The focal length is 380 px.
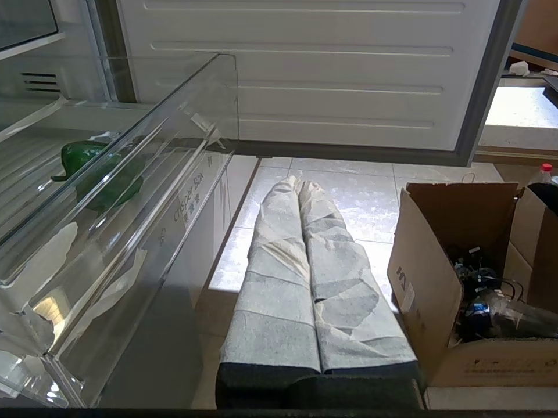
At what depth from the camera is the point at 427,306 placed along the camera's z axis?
112.9 cm

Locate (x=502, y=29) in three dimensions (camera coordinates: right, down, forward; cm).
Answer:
(28.1, -22.6, 49.3)

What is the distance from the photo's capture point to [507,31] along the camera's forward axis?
49.2 centimetres

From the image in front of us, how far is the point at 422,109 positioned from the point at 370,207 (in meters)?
1.344

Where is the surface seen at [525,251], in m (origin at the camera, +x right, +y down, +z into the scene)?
(0.821, 0.142, 1.296)

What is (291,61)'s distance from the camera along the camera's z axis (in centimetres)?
53.6

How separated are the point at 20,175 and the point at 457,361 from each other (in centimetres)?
109.1

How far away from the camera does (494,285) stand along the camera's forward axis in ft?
4.459

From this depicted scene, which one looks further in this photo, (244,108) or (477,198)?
(477,198)

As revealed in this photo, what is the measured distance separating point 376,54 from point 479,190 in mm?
962

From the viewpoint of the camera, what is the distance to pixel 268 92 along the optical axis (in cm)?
56.7

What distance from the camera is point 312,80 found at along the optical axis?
54.9cm

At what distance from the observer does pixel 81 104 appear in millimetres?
599

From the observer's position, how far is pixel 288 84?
557mm

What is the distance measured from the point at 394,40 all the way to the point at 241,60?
0.208m

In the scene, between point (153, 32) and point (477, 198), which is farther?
point (477, 198)

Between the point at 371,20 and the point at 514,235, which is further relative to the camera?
the point at 514,235
